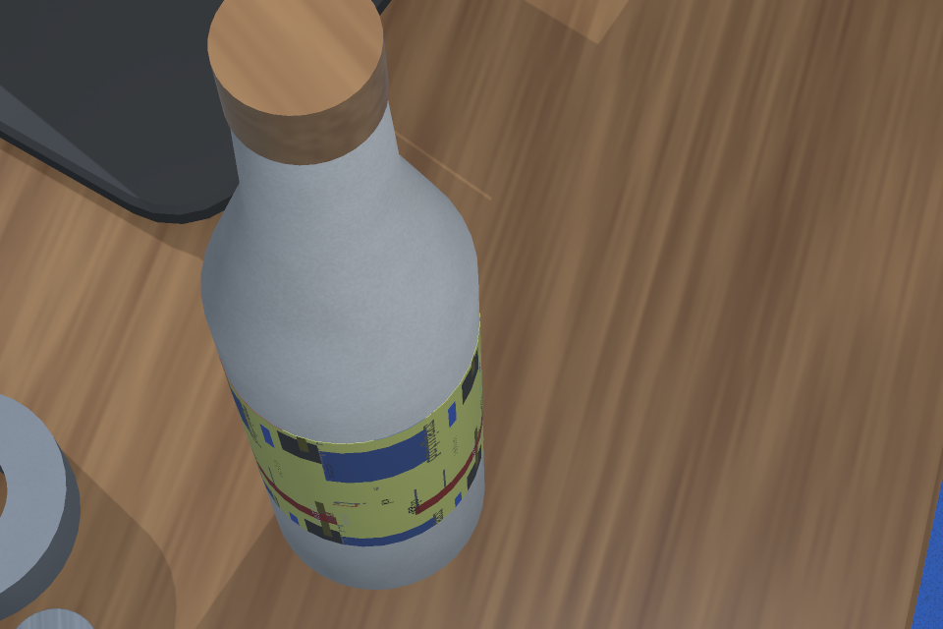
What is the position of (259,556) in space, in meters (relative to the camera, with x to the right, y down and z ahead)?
(-0.059, 0.068, 0.521)

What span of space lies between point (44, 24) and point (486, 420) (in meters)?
0.19

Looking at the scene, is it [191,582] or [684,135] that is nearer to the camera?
[191,582]

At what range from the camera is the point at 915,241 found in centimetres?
55.8

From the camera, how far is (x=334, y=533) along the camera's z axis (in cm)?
47.3

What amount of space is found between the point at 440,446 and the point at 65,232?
0.18 metres

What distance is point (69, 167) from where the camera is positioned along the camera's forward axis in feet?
1.85

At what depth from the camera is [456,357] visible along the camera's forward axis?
1.319 feet

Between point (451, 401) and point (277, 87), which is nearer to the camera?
point (277, 87)

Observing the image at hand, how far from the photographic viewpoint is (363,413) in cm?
39.6

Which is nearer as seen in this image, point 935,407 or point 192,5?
point 935,407

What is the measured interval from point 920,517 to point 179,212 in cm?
23.2

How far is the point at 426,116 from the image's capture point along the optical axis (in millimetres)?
579

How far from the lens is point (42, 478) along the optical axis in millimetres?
511

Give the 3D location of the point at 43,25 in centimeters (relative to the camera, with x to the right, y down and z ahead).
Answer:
(-13.3, -9.0, 58.3)

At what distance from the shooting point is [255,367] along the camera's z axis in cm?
39.0

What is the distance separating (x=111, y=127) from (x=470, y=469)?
17.2cm
